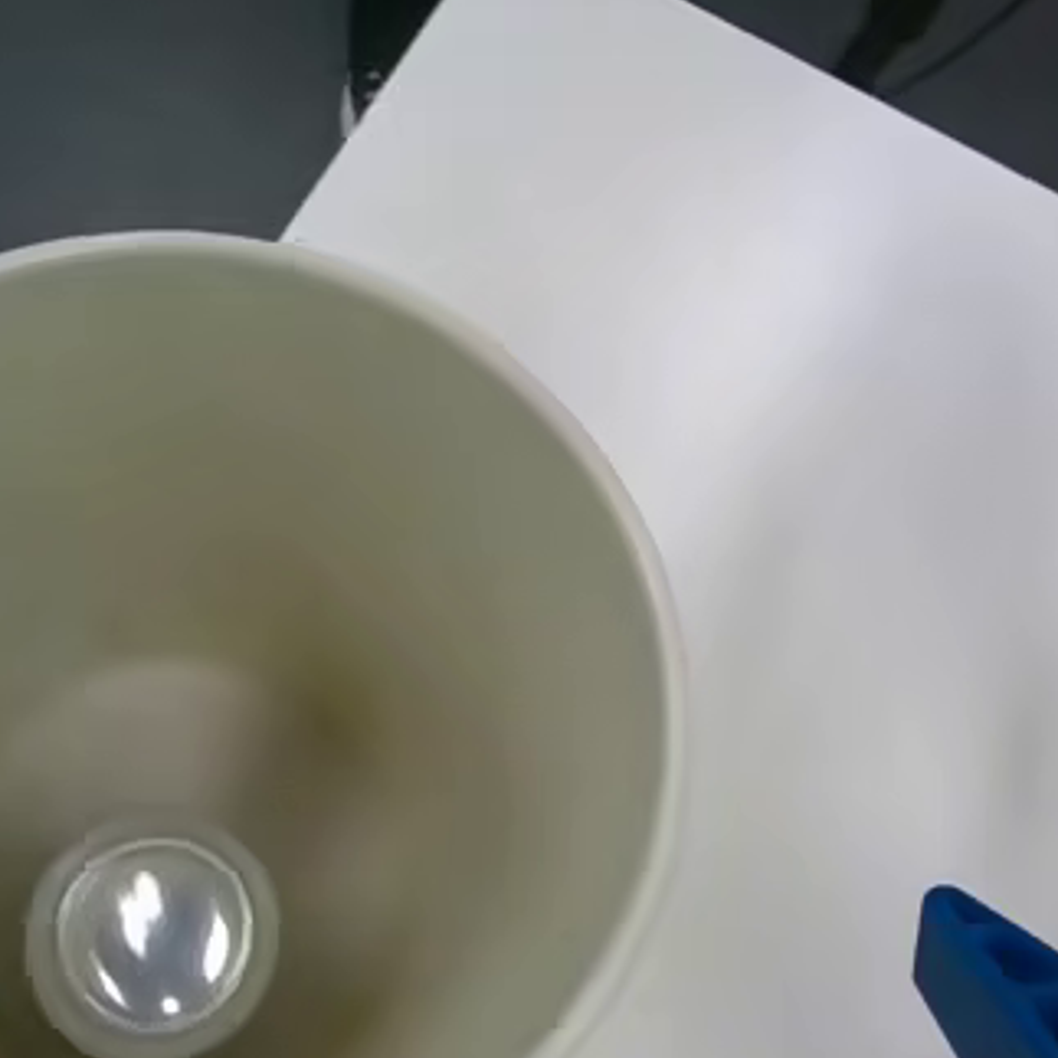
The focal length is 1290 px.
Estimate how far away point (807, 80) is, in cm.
71.9
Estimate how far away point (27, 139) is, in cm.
146.3
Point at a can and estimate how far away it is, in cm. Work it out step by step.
Pixel: (168, 944)
Edge pixels: (24, 946), (276, 946)
Size in pixels = 276 - 24 = 252 px
Physical size ≈ 7.7 cm
Depth = focal length × physical size / size in pixels = 1290 × 7.7 / 252 = 39.4 cm
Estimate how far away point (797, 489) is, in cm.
60.2
